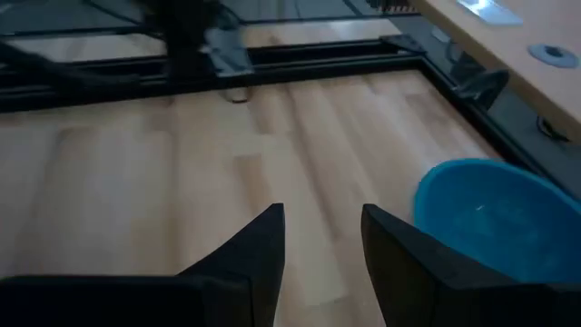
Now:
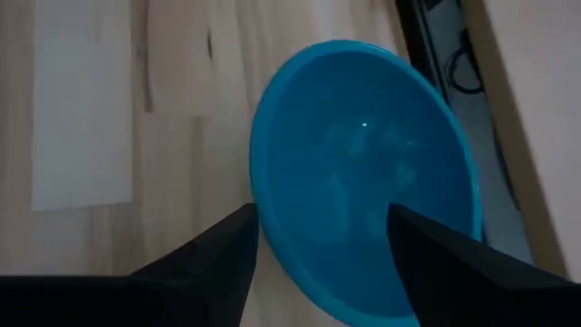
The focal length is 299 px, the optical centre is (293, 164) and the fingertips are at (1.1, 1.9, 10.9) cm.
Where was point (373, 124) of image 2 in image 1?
[487, 207]
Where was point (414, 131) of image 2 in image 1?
[522, 204]
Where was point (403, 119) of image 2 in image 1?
[509, 197]
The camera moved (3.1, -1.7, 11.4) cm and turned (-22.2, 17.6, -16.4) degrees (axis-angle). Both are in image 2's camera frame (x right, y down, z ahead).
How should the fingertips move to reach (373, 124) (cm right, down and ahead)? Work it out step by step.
In image 1: (487, 207)
Lens distortion: small
With the camera's turn undone = (487, 207) rotated by (22.2, -17.6, 16.4) degrees = (373, 127)
Disparity in y = 127 - 124 = 3 px, too small to triangulate
Depth ≈ 20.1 cm
Right of the camera = (x - centre x) × depth / focal length = (373 - 293) × 20.1 / 299 = 5.4 cm
Down from the camera = (y - centre y) × depth / focal length = (124 - 164) × 20.1 / 299 = -2.7 cm
Offset = (right, down, depth) - fingertips = (5.4, -2.7, 20.1) - (1.1, 1.9, 10.9) = (4.3, -4.6, 9.2) cm
If I closed now, would that point be between the fingertips? no
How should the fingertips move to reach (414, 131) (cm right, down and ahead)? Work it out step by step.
In image 1: (522, 204)
Lens distortion: small, but there's too little parallax to triangulate reliably
Depth ≈ 20.2 cm
Right of the camera = (x - centre x) × depth / focal length = (414 - 293) × 20.2 / 299 = 8.2 cm
Down from the camera = (y - centre y) × depth / focal length = (131 - 164) × 20.2 / 299 = -2.2 cm
Offset = (right, down, depth) - fingertips = (8.2, -2.2, 20.2) - (1.1, 1.9, 10.9) = (7.1, -4.1, 9.3) cm
If I closed now, would that point be between the fingertips? no
